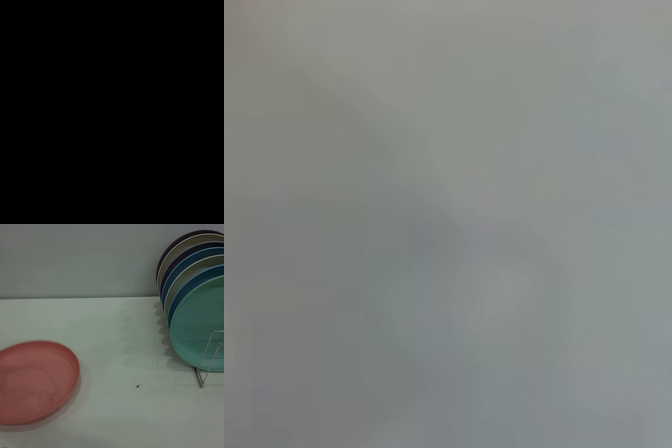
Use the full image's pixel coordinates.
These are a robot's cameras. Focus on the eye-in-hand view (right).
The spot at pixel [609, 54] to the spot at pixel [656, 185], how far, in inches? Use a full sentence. distance from the spot at pixel [609, 54] to the spot at pixel [656, 185] is roughly 2 in
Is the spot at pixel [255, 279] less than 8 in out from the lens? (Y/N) N
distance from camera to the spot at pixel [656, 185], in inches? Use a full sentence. The camera sees the spot at pixel [656, 185] at a depth of 16 in.
